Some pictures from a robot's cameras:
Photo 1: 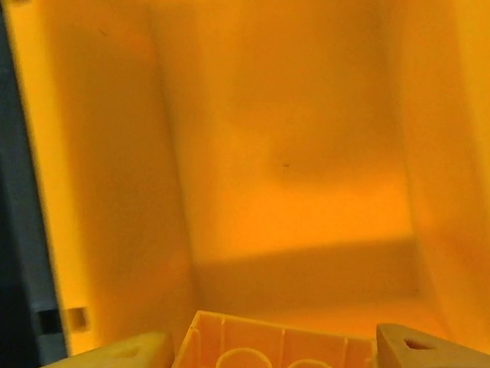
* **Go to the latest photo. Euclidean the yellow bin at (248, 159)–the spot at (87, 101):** 2.9 inches.
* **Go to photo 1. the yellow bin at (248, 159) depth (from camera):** 6.8 inches.
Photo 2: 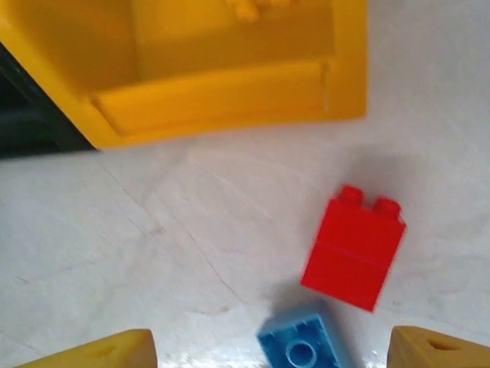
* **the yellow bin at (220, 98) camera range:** 6.1 inches.
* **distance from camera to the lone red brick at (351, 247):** 6.1 inches.
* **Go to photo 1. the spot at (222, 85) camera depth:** 6.8 inches.
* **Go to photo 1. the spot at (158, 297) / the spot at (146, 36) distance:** 4.1 inches.
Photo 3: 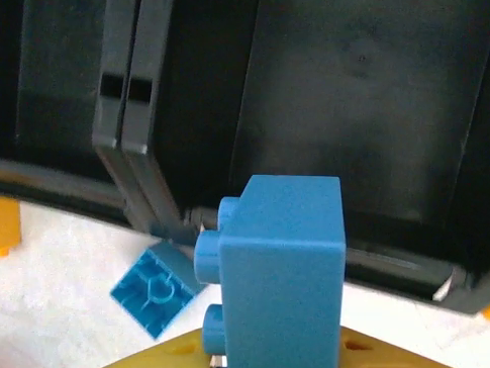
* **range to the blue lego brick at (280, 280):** 2.4 inches.
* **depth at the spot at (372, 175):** 6.8 inches.
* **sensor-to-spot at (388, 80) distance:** 6.6 inches.
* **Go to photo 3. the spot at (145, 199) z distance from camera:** 5.5 inches.
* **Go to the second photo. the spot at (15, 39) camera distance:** 5.5 inches.
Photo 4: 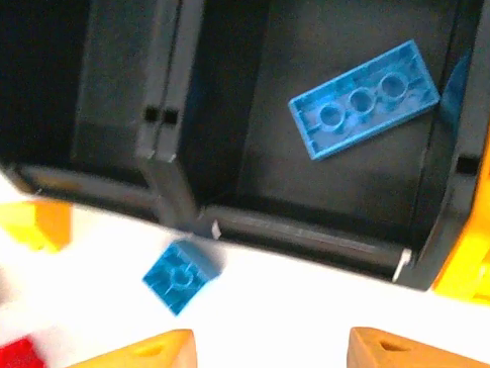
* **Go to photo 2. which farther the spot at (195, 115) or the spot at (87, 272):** The spot at (87, 272).
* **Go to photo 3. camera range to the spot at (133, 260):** 8.2 inches.
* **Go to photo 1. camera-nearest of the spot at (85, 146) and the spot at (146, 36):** The spot at (85, 146).
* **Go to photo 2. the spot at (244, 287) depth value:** 7.9 inches.
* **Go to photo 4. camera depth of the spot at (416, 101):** 7.3 inches.
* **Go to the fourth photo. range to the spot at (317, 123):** 7.9 inches.
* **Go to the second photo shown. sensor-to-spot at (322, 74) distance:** 5.6 inches.
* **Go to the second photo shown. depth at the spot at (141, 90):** 6.2 inches.
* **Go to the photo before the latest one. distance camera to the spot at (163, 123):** 4.7 inches.
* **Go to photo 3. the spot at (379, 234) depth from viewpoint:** 5.8 inches.
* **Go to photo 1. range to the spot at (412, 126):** 5.6 inches.
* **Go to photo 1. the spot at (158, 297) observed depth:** 5.6 inches.
